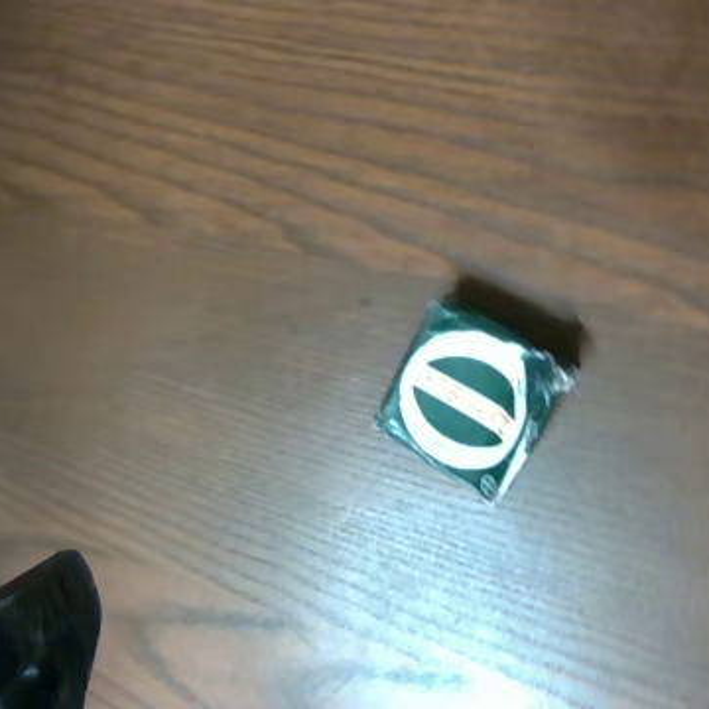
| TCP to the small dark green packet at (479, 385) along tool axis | 0.15 meters |
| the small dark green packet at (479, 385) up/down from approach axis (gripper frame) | Down: 0.05 meters |
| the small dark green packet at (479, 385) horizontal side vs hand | Right |
